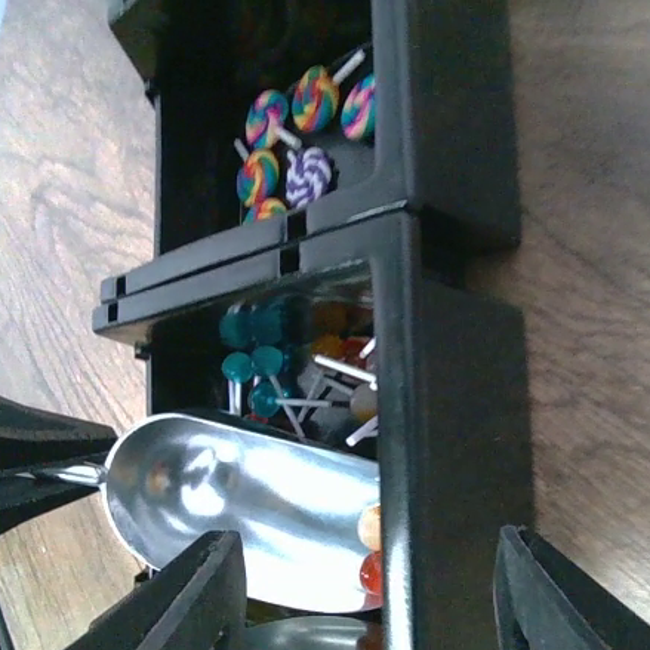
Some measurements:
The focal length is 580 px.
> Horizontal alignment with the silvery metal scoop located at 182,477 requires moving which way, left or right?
left
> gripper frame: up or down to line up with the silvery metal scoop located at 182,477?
down
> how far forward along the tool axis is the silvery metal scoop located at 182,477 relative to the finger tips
9.3 cm
